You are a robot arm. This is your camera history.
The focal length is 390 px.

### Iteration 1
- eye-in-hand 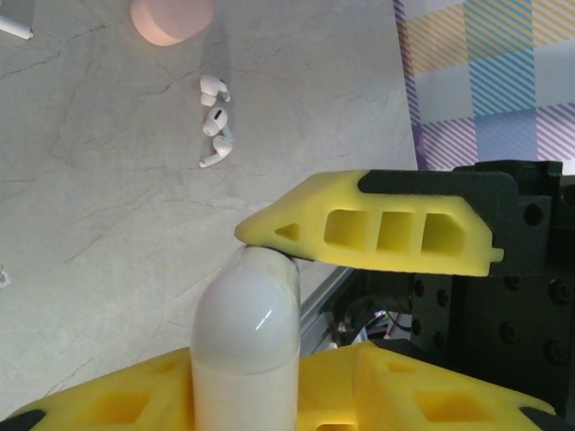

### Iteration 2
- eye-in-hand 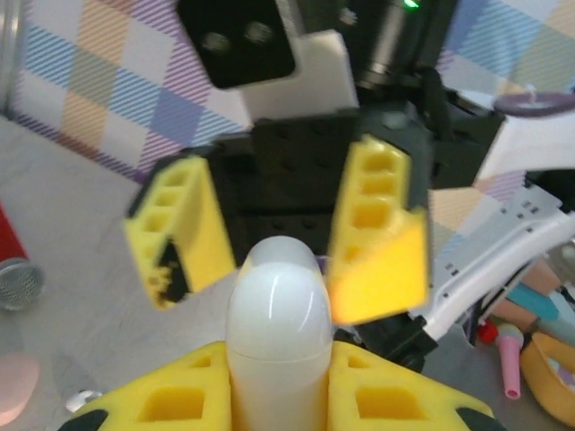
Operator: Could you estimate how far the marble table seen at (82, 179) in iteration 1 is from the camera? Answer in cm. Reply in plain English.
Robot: 23.2 centimetres or so.
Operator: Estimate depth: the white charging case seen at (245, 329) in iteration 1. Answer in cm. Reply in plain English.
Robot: 7.1 centimetres, roughly.
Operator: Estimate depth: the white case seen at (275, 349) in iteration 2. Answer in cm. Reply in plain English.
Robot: The white case seen at (275, 349) in iteration 2 sits about 7.0 centimetres away.
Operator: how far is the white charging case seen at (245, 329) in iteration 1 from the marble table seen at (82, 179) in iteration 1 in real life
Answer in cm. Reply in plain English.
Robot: It comes to 20.2 centimetres.
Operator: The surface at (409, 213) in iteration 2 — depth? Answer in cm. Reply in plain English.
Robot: Close to 11.2 centimetres.
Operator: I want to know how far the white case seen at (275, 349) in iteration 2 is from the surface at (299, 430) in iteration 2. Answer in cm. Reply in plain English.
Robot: approx 1.9 centimetres
